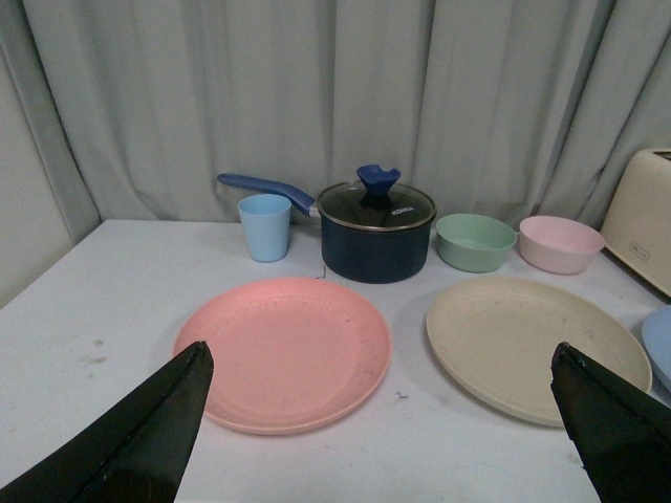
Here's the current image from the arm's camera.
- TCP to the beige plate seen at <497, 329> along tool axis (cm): 30.7
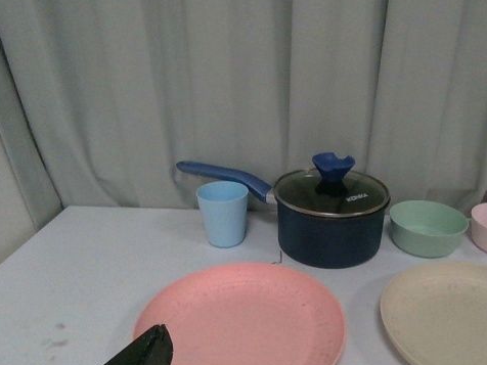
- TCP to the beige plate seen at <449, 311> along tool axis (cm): 31.1
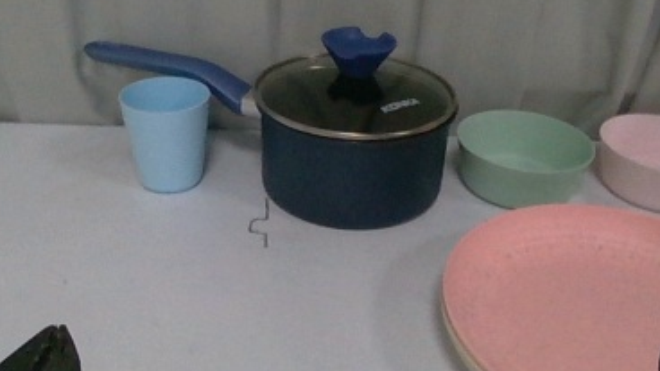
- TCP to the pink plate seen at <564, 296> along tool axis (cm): 31.5
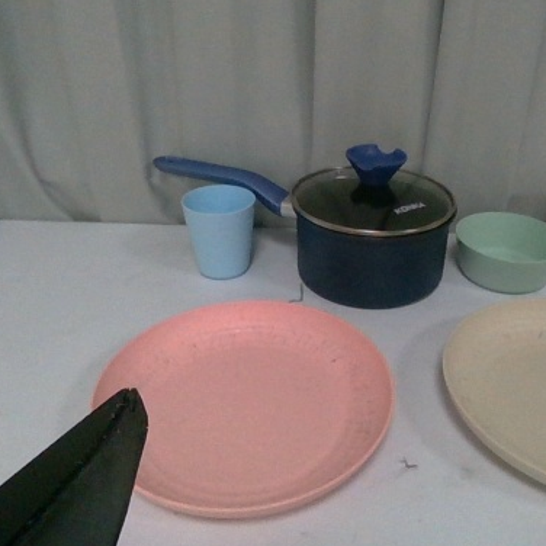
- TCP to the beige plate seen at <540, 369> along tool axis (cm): 31.1
